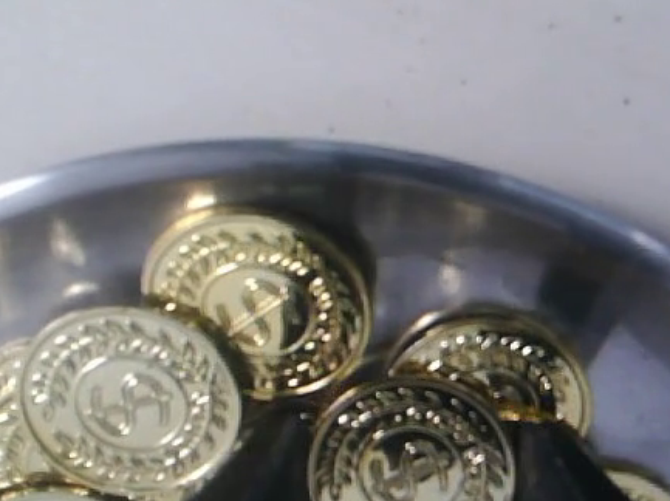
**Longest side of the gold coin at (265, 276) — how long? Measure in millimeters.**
34 mm.

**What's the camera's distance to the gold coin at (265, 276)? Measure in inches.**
4.5 in.

